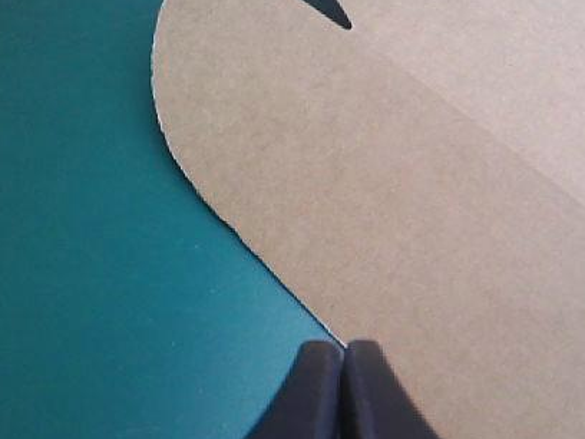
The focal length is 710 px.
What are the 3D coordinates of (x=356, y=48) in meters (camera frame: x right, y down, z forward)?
(0.031, -0.083, 0.341)

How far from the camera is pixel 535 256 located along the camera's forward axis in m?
0.279

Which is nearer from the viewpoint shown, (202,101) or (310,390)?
(310,390)

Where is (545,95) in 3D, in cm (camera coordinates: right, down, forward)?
(11.6, -5.7, 32.0)

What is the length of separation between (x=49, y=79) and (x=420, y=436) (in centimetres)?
31.4

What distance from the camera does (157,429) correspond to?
26.2 centimetres

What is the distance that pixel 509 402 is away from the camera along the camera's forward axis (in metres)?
0.252

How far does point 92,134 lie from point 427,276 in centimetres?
16.8

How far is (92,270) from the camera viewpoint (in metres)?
0.297

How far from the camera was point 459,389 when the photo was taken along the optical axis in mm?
257

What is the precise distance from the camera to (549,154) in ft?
0.992

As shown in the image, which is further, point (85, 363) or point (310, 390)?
point (85, 363)

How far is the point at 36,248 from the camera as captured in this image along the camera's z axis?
0.305 meters

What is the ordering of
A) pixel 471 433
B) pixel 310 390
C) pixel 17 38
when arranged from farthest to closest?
1. pixel 17 38
2. pixel 471 433
3. pixel 310 390

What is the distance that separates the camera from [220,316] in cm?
28.2

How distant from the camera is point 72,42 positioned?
0.366 meters

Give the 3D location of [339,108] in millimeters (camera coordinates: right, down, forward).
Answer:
(21, -51, 322)

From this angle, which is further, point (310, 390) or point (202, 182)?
point (202, 182)

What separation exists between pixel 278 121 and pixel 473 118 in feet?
0.289

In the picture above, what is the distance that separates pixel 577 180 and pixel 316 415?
23.8 cm

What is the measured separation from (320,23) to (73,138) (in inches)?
5.14

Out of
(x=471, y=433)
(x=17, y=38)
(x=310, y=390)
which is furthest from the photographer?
(x=17, y=38)

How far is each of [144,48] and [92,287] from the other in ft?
0.428
